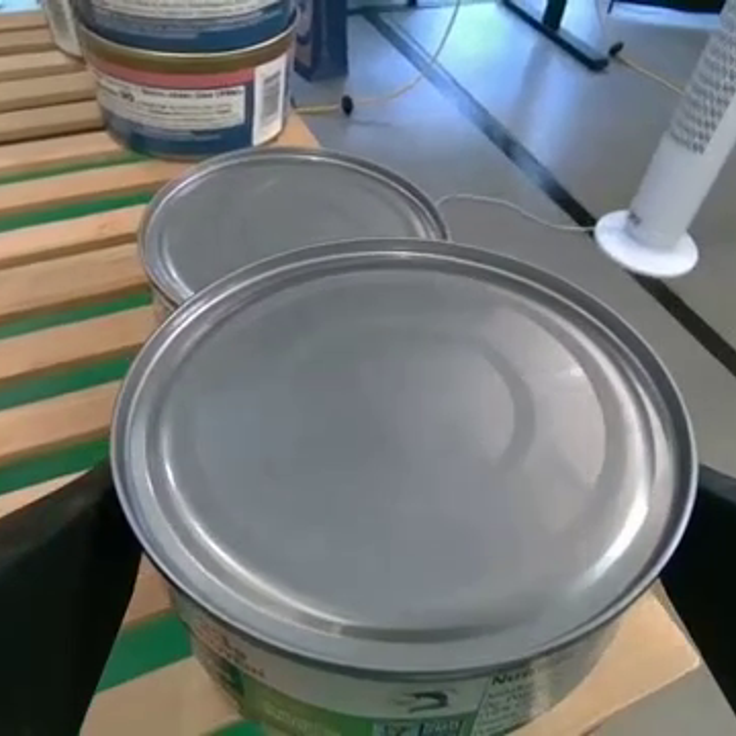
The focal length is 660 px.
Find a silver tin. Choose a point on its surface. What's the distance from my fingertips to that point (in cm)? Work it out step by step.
Where the fingertips would meet: at (396, 482), depth ≈ 10.9 cm
Silver tin: at (409, 450), depth ≈ 9.1 cm
Ahead = object depth − fingertip depth = 9.1 − 10.9 = -1.8 cm
Right of the fingertips ≈ 0.0 cm
Down from the fingertips ≈ -0.7 cm
Total distance = √(ahead² + right² + down²) = √((-1.8)² + 0.0² + (-0.7)²) = 1.9 cm
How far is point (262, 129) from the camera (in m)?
0.26
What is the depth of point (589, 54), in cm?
281.4
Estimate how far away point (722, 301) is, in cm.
184.2
